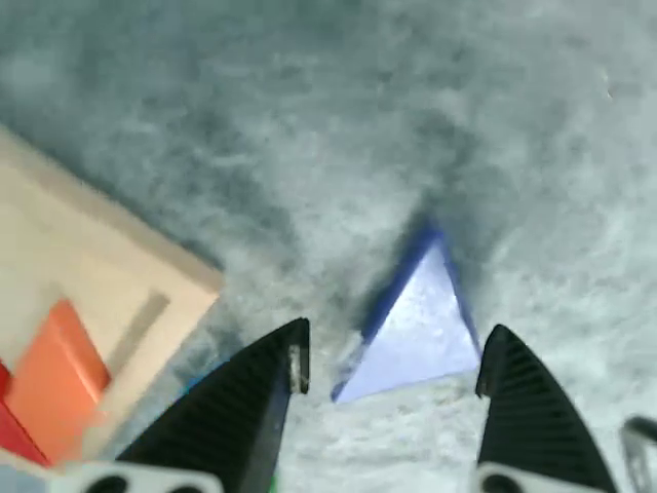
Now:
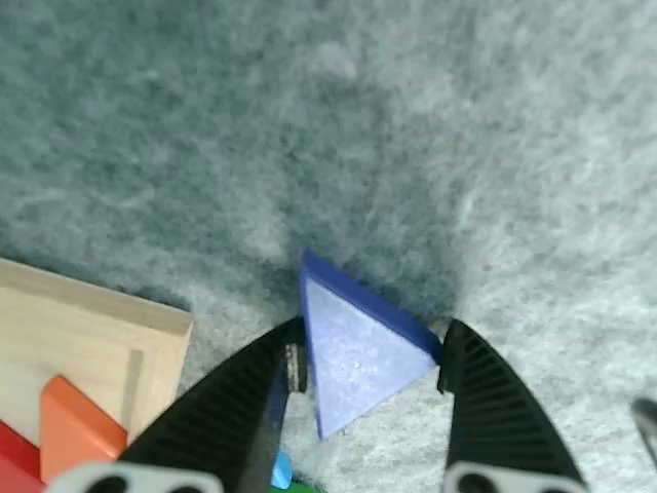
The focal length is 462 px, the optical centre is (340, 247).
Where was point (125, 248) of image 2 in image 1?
[188, 199]
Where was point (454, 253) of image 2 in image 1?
[472, 284]
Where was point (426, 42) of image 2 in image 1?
[517, 109]
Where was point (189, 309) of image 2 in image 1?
[222, 271]
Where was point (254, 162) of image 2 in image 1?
[338, 159]
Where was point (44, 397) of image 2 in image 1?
[47, 317]
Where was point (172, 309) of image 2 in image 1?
[208, 267]
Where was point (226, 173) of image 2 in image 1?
[310, 161]
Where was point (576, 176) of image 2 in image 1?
[590, 249]
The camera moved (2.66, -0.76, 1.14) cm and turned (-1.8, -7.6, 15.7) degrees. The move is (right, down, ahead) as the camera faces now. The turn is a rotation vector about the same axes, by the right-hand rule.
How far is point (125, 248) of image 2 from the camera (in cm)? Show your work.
Same point in image 1: (188, 199)
Lens distortion: small
With the camera's turn undone = (188, 199) rotated by (1.8, 7.6, -15.7) degrees = (244, 220)
Disparity in x = 244 - 125 = 119 px
Pixels from centre = 244 - 340 = -96 px
Depth = (focal length * move right - pixels from centre * move ahead) / disparity = (462 * 2.66 - (-96) * 1.14) / 119 = (1228.92 - (-109.44)) / 119 = 1338.36 / 119 = 11.2 cm
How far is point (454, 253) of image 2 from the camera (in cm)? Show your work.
Same point in image 1: (472, 284)
Lens distortion: small
With the camera's turn undone = (472, 284) rotated by (1.8, 7.6, -15.7) degrees = (544, 224)
Disparity in x = 544 - 454 = 90 px
Pixels from centre = 544 - 340 = 204 px
Depth = (focal length * move right - pixels from centre * move ahead) / disparity = (462 * 2.66 - 204 * 1.14) / 90 = (1228.92 - 232.56) / 90 = 996.36 / 90 = 11.1 cm
